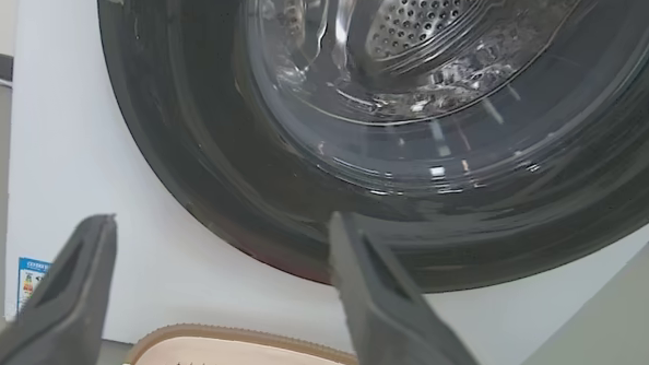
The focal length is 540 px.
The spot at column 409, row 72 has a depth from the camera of 47.7 cm.
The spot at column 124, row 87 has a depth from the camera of 38.1 cm.
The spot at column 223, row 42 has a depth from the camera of 39.9 cm.
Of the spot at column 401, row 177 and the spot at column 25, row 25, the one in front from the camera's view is the spot at column 25, row 25.
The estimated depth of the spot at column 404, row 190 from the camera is 48.9 cm.
